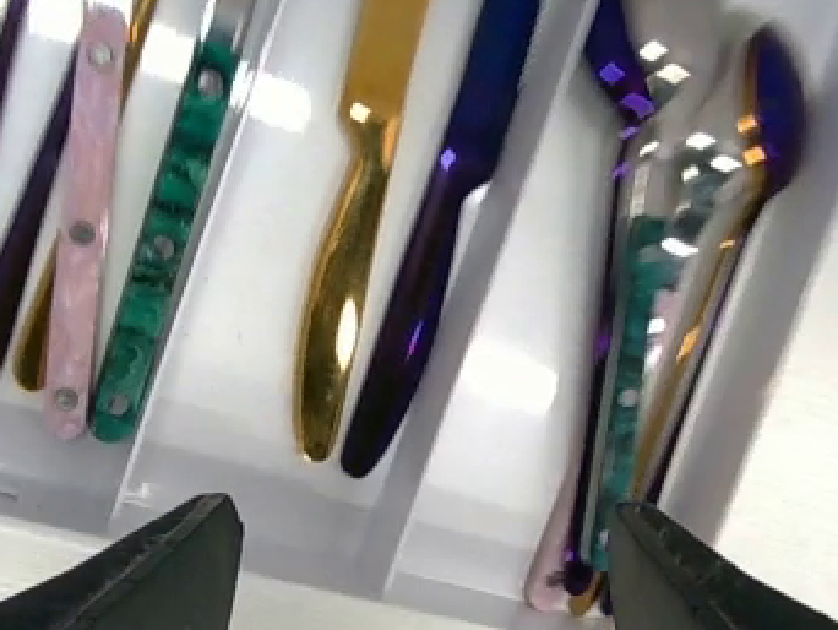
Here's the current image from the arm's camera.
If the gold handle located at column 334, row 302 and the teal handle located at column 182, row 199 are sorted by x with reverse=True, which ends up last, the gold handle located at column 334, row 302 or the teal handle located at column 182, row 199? The teal handle
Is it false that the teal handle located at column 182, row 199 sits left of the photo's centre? No
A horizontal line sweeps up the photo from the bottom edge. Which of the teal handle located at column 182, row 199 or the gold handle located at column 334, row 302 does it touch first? The gold handle
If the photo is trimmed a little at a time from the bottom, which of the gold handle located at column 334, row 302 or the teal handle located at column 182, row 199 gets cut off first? The gold handle
